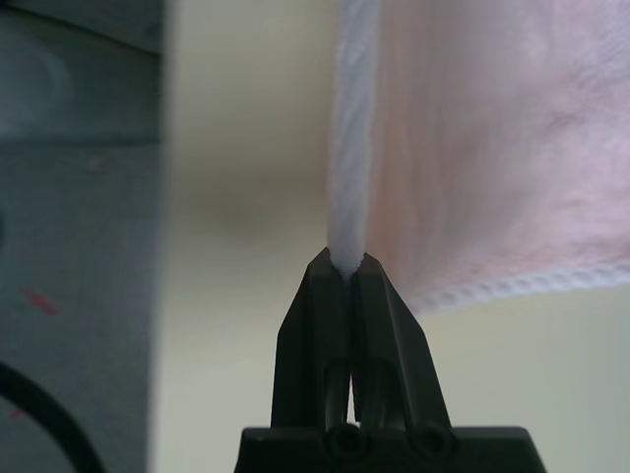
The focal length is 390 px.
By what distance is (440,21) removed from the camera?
0.16 m

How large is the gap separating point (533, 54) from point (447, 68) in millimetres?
42

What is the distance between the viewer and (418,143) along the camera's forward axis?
16.0 cm

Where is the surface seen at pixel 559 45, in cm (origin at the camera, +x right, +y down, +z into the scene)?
(10.8, -8.2, 16.6)

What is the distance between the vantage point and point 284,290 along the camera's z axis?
0.608 feet

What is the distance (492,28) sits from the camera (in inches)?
6.43

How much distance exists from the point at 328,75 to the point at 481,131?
6.8 cm

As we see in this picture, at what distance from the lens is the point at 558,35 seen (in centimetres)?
16.4

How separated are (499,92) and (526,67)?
19mm

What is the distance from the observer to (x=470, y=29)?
0.537ft

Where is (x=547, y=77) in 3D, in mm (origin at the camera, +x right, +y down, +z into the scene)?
(106, -71, 170)

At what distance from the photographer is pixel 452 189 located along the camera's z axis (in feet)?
0.53

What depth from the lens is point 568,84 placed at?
171 millimetres

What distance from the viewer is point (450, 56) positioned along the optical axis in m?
0.16

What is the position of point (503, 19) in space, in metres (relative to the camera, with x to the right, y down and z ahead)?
(0.082, -0.092, 0.162)
